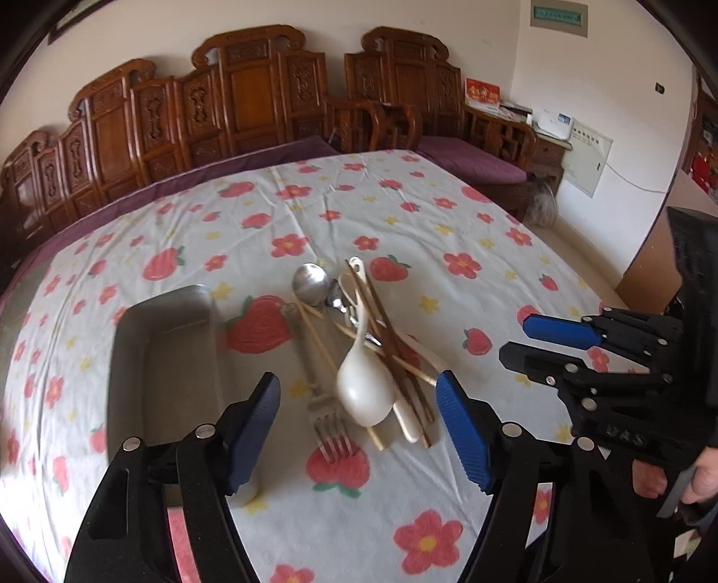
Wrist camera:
Work out how far the point at (x=474, y=284) is from the camera's viewpoint.
33.7 centimeters

What's the depth to the point at (x=297, y=538)?
15.0 centimeters

Say which is nearer to the lens: the point at (x=484, y=221) or the point at (x=485, y=472).
the point at (x=485, y=472)

Is the point at (x=568, y=262) more remote from the camera than the point at (x=190, y=445)?
yes

